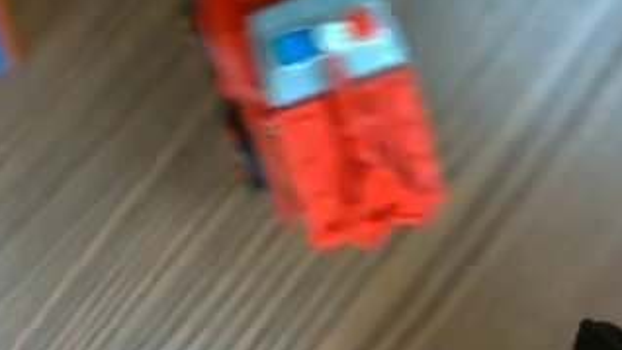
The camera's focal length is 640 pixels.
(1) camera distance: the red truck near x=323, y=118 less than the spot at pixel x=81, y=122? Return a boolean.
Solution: True
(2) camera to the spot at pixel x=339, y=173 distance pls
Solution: ~19.0 cm.
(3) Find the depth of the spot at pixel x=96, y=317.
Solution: ~25.4 cm.
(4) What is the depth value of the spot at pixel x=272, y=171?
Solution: ~20.8 cm.
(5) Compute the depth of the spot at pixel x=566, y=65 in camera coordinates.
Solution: ~28.2 cm.
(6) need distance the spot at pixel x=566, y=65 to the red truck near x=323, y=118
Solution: ~14.8 cm.
